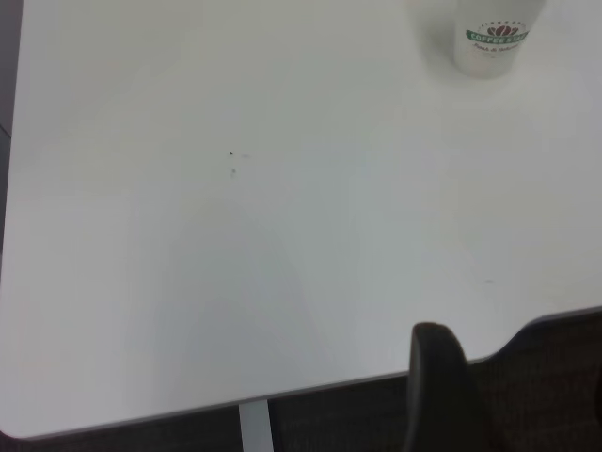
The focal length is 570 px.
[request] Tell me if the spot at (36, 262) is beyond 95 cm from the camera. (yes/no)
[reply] no
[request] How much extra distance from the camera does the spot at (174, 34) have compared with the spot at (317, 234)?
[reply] around 11.6 cm
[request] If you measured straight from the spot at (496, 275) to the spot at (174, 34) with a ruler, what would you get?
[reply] around 42.6 cm
